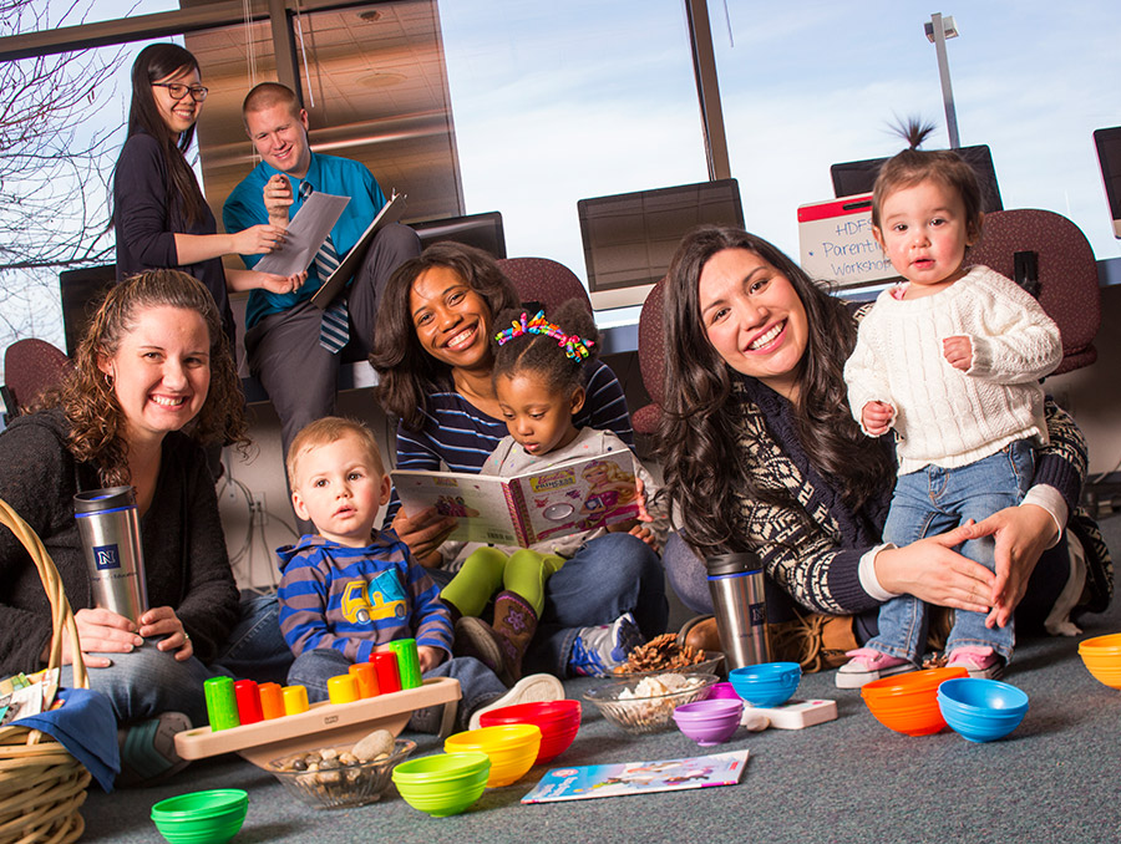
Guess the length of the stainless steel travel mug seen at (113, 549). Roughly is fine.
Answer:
about 0.2 m
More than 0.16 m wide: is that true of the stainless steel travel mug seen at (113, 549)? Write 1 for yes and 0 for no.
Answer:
0
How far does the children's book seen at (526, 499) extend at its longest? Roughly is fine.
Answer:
about 0.4 m
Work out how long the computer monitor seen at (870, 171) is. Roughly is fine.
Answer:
about 0.4 m
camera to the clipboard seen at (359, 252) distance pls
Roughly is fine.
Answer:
about 3.3 m
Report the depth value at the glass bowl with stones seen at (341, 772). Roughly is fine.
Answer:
about 2.0 m
